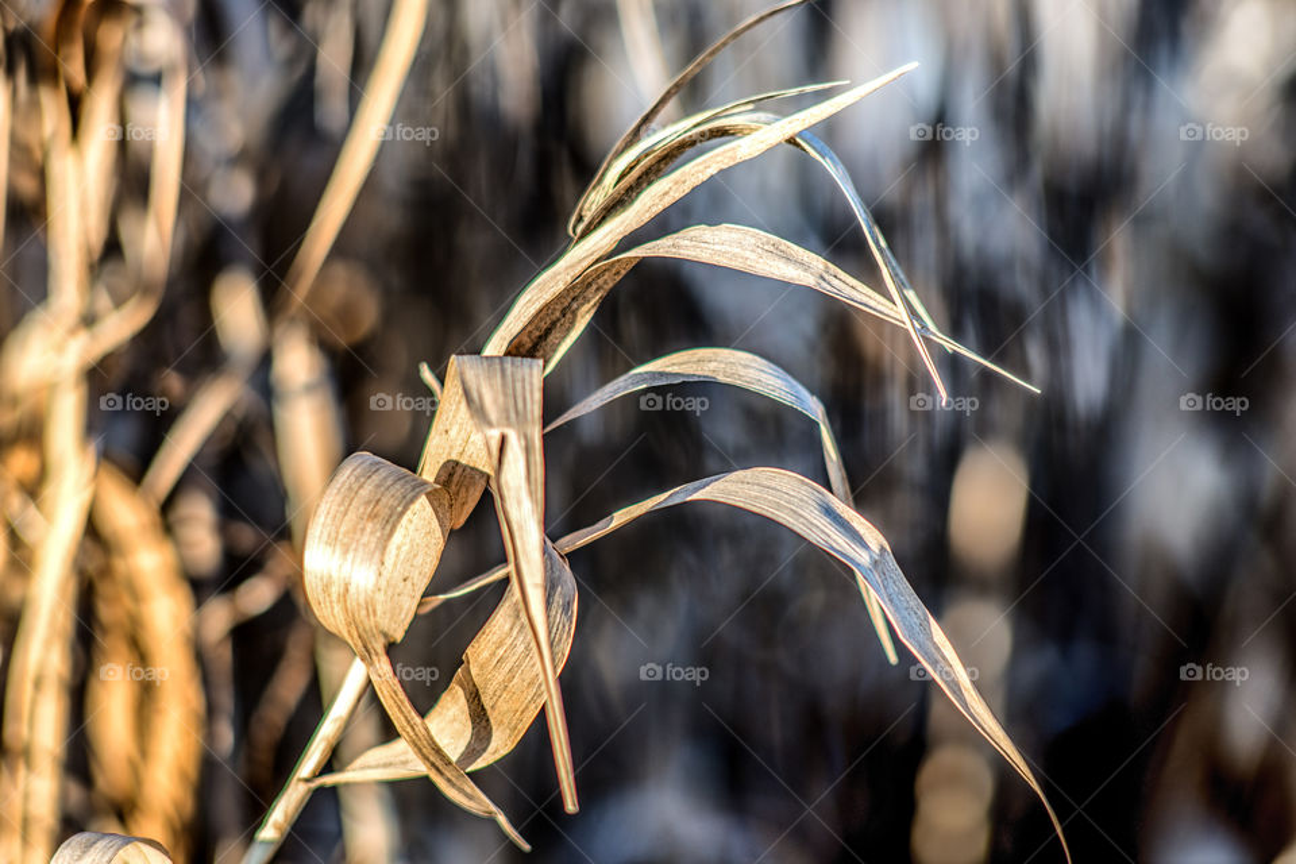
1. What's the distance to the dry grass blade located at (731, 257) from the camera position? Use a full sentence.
The range from the camera to the dry grass blade located at (731, 257) is 24.5 cm.
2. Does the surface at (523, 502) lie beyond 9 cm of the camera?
Yep.
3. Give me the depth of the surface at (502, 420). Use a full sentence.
The surface at (502, 420) has a depth from the camera of 20.7 cm.
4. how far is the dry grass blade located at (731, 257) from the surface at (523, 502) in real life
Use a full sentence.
As the crow flies, the surface at (523, 502) to the dry grass blade located at (731, 257) is 8.9 cm.
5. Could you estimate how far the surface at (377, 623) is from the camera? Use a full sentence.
The image puts the surface at (377, 623) at a depth of 20.6 cm.
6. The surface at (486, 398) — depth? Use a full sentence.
From where the picture was taken, the surface at (486, 398) is about 21.1 cm away.
